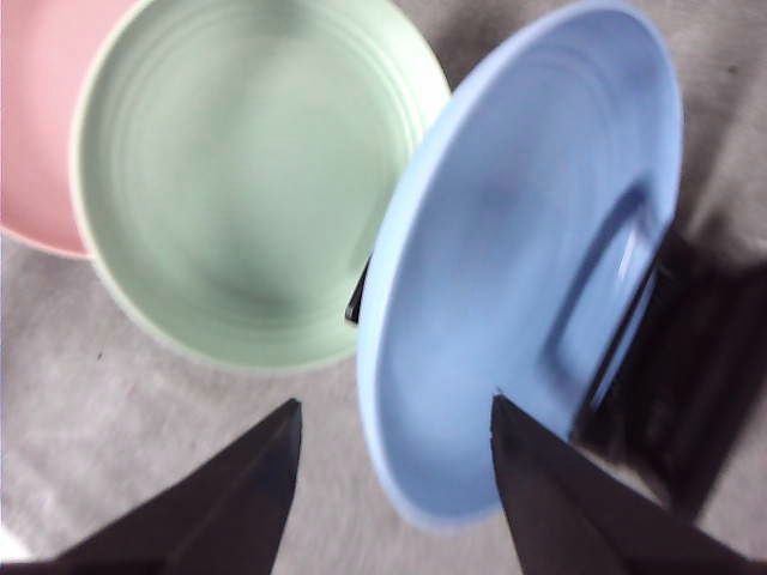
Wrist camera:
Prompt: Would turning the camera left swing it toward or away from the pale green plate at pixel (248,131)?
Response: toward

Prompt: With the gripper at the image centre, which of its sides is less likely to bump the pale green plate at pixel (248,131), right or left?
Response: right

